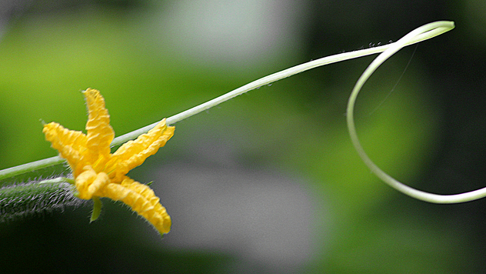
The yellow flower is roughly three centimetres across.
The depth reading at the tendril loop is sixteen centimetres.
